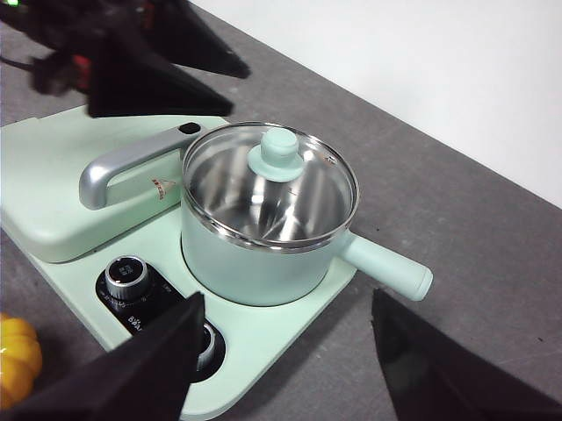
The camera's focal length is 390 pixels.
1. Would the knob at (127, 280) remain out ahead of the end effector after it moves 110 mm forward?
Yes
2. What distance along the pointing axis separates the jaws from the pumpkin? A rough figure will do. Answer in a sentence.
Measured along the approach axis, the fingertips are short of the pumpkin by 137 mm.
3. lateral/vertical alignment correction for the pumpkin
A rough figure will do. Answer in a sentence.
Aiming the tool tip at the pumpkin without moving forward requires 203 mm to the left and 136 mm down.
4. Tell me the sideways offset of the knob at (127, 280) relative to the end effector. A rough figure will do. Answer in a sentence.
Lining my fingers up with the knob at (127, 280) takes a sideways move of 133 mm to the left.
